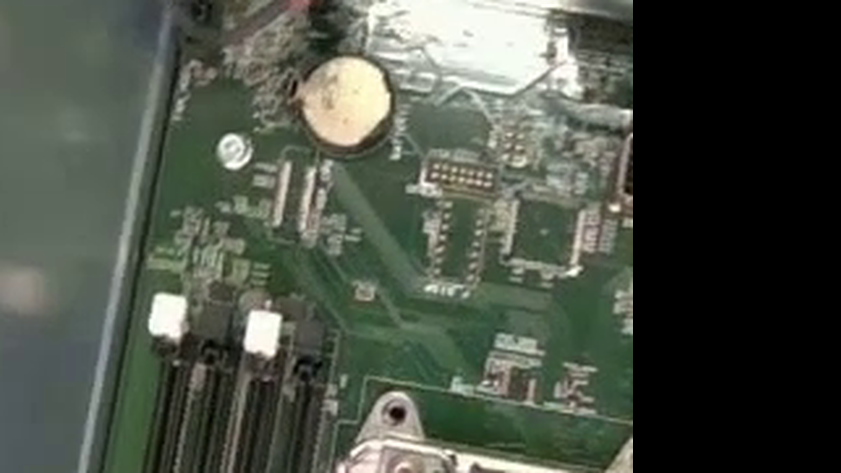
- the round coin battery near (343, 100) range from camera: 9 inches
